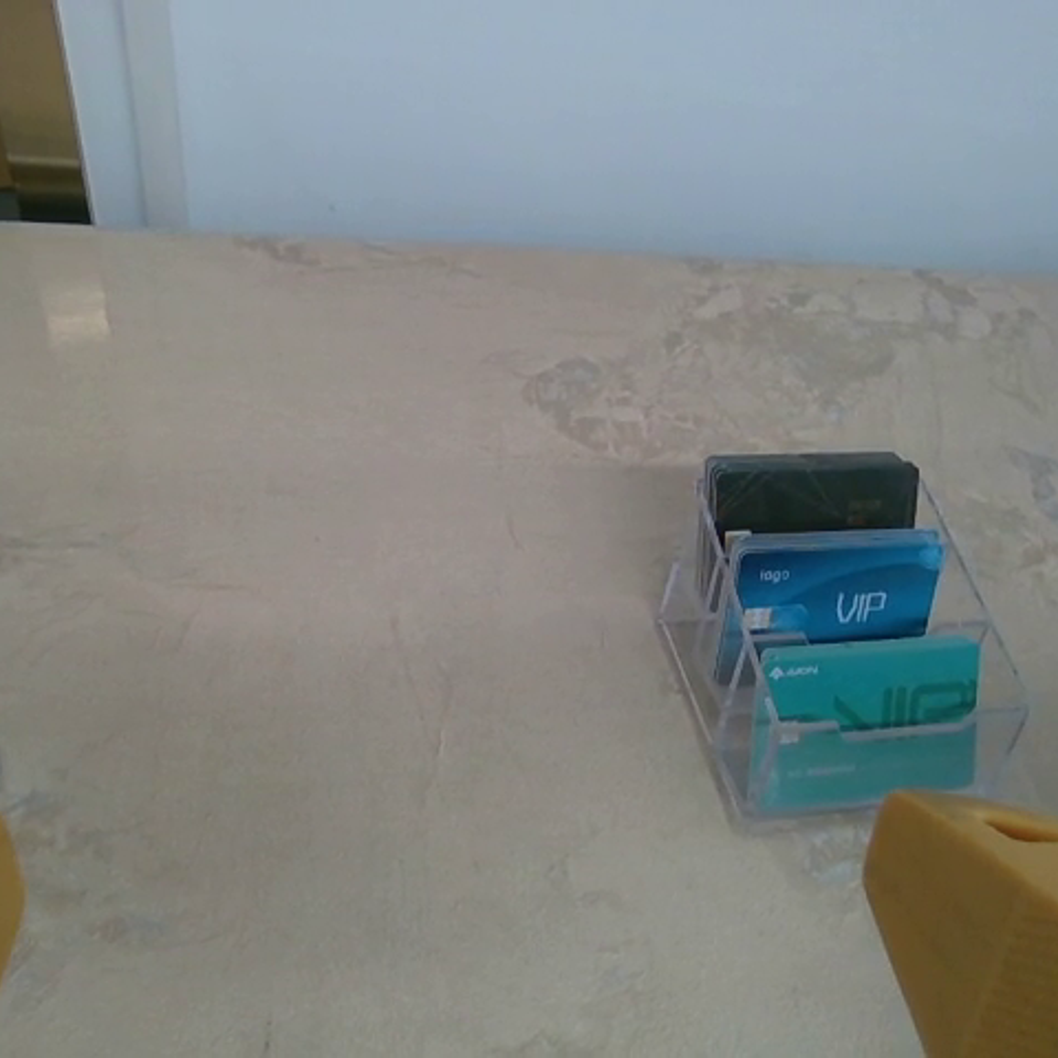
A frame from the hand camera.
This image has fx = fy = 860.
Operator: What's the teal credit card at (867,693)'s width in centimeters?
Robot: Somewhere near 6 centimeters.
Operator: Can you tell how far the blue credit card at (858,583) is from the camera in centimeters?
Robot: 32 centimeters, roughly.
